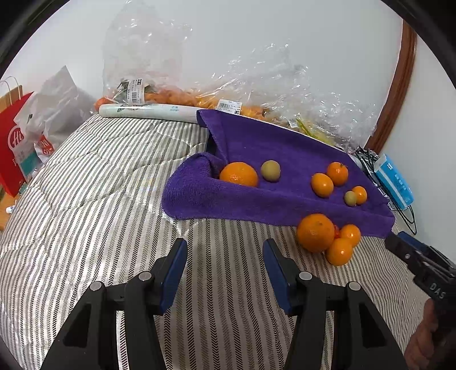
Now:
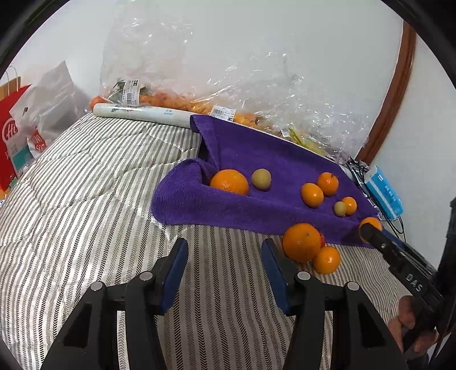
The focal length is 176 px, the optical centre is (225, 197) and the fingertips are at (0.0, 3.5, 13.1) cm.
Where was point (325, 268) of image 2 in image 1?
[338, 259]
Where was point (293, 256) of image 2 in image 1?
[307, 245]
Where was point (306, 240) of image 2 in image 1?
[319, 230]
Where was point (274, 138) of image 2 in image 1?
[282, 129]
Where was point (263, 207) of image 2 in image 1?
[273, 199]
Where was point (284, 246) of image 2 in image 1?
[297, 236]
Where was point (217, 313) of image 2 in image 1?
[229, 307]
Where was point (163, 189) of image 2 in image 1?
[173, 184]
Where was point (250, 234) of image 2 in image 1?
[261, 227]
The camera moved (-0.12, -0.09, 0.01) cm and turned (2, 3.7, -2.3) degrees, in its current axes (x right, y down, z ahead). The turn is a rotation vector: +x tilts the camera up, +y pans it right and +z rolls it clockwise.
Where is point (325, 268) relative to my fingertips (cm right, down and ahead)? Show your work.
In image 1: (338, 259)
Lens distortion: too large to triangulate
Depth ~ 15.0 cm
Right of the camera ~ 10.5 cm
Down from the camera ~ 7.4 cm
From the fingertips = (right, down, depth) - fingertips = (10.5, 7.4, 15.0) - (0.0, 3.5, 13.1) = (10.5, 3.9, 1.9) cm
Between the fingers? no
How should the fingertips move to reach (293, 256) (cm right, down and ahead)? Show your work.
In image 1: (307, 245)
Lens distortion: too large to triangulate
Depth ~ 15.5 cm
Right of the camera ~ 6.7 cm
Down from the camera ~ 5.7 cm
From the fingertips = (right, down, depth) - fingertips = (6.7, 5.7, 15.5) - (0.0, 3.5, 13.1) = (6.7, 2.2, 2.4) cm
Between the fingers? no
